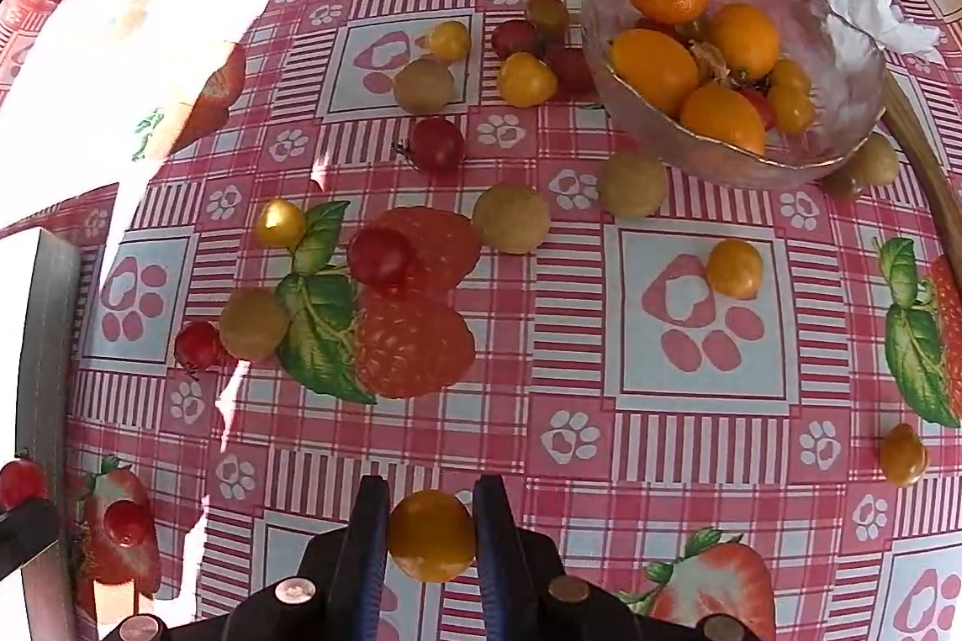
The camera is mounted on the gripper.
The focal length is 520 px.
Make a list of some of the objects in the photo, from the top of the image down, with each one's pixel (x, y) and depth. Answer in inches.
orange fruit: [748, 42]; 6.0 in
orange fruit: [662, 70]; 6.1 in
orange fruit: [713, 110]; 5.8 in
red cherry tomato: [435, 145]; 7.2 in
red cherry tomato: [377, 256]; 7.1 in
orange fruit: [734, 266]; 6.0 in
red cherry tomato: [198, 346]; 7.6 in
red cherry tomato: [126, 522]; 7.4 in

